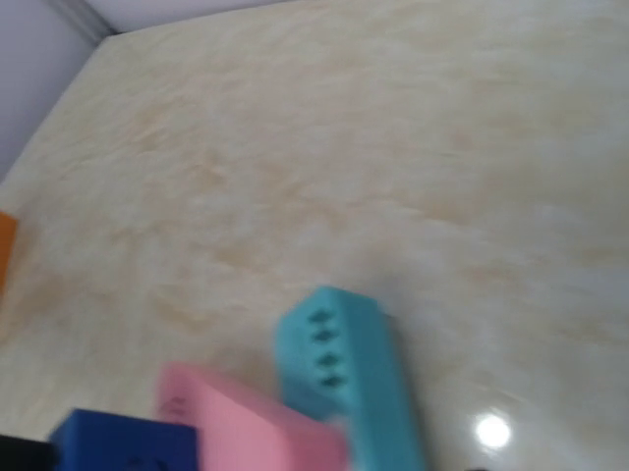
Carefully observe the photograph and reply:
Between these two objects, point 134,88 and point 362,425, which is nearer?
point 362,425

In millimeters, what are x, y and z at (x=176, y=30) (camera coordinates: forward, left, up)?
(597, 169, 260)

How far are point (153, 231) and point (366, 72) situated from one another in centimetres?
20.9

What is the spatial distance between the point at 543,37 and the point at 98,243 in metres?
0.393

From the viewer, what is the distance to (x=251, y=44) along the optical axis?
477 mm

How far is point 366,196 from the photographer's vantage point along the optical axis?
1.000ft

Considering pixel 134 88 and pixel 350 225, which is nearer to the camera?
pixel 350 225

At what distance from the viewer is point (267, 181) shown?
0.358 m

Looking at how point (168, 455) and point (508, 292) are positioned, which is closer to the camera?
point (168, 455)

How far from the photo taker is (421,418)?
220 millimetres

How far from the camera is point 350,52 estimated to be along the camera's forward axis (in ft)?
1.274

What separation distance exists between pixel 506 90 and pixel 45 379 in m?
0.406

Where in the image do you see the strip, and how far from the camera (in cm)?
(344, 373), 20.3 cm

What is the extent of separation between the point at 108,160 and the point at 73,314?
182 mm

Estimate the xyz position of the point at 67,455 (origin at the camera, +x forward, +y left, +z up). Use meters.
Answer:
(0.180, 0.097, -0.088)

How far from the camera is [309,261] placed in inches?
11.85

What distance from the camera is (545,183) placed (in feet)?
0.812

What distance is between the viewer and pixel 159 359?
32.2 cm
